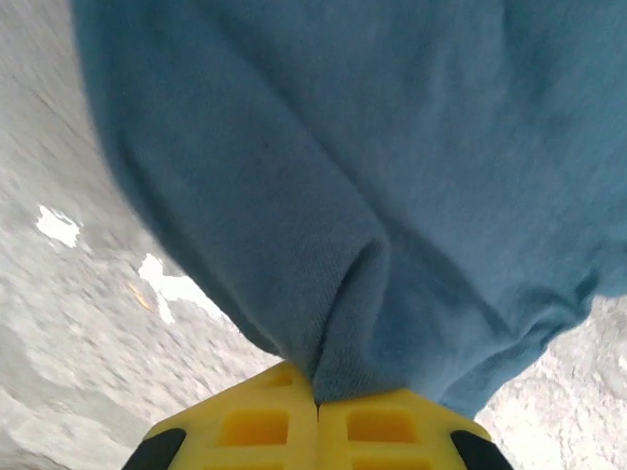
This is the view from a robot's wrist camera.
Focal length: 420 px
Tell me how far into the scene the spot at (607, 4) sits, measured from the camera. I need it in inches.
~4.3 in

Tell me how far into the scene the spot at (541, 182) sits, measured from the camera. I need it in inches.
~5.1 in

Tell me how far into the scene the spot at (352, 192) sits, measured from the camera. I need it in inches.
~4.3 in

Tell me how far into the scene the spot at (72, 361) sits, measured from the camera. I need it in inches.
~5.0 in

